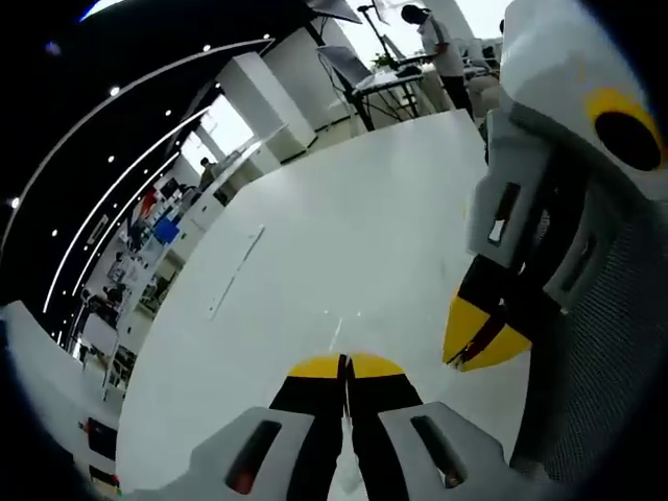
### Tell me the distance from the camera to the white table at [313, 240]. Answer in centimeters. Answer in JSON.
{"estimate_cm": 43.5}

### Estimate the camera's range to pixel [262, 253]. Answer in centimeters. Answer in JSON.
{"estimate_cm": 51.5}

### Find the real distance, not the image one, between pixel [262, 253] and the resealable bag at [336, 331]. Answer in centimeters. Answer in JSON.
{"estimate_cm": 31.8}

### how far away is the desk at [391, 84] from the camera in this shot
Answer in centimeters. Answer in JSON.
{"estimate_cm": 61.0}

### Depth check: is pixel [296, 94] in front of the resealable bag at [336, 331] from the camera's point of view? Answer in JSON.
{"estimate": false}

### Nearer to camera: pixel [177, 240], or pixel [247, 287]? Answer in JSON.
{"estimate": "pixel [247, 287]"}

